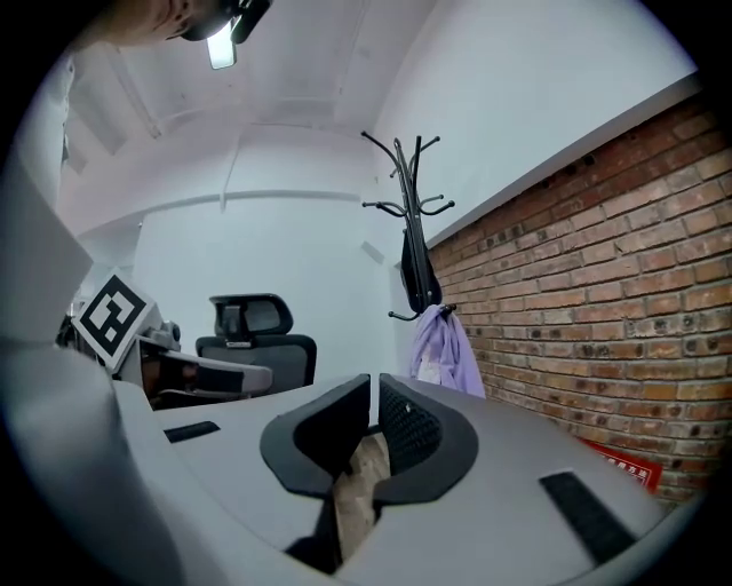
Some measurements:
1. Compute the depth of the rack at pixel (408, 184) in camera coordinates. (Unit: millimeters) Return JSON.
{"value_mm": 529}
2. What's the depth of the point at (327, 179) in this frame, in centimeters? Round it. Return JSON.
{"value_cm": 143}
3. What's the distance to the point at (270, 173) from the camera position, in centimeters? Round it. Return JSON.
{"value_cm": 128}
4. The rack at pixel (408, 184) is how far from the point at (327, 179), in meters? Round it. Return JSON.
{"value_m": 1.25}
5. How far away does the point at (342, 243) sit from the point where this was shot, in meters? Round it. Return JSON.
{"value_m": 1.41}
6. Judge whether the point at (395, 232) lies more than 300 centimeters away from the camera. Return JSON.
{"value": false}
